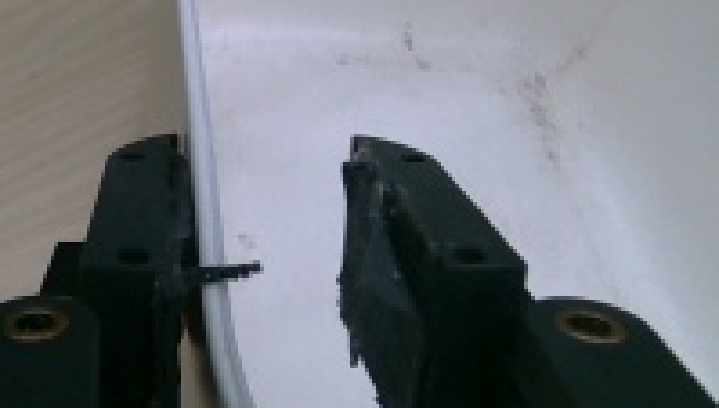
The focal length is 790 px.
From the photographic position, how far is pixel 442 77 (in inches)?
12.62

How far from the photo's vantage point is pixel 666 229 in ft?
0.965

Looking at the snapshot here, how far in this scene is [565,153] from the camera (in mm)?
313

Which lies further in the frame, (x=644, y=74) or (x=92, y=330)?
(x=644, y=74)

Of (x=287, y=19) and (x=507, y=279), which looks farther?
(x=287, y=19)

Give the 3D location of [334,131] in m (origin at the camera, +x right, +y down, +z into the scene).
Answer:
(-0.010, -0.027, 0.290)

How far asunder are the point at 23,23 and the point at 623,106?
0.236m

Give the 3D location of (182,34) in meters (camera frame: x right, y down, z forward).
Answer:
(-0.028, -0.027, 0.122)

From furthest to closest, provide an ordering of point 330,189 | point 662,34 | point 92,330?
point 662,34, point 330,189, point 92,330

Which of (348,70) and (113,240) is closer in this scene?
(113,240)

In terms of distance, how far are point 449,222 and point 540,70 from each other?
0.259 metres

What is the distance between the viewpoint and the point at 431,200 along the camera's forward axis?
0.092m

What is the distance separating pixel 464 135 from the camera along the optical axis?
0.998 feet

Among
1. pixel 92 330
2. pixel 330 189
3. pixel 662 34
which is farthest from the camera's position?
pixel 662 34

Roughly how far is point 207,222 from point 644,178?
0.244m

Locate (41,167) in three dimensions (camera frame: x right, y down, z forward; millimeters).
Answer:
(-109, -12, 255)

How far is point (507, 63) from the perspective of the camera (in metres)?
0.331

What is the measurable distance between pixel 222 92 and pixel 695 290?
6.78 inches

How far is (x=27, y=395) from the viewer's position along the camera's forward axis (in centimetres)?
6.0

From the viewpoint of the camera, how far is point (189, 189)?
98 mm

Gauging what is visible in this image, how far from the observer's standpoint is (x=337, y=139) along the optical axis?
0.289 metres

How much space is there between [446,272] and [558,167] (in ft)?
0.778

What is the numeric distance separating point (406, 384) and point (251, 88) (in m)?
0.222
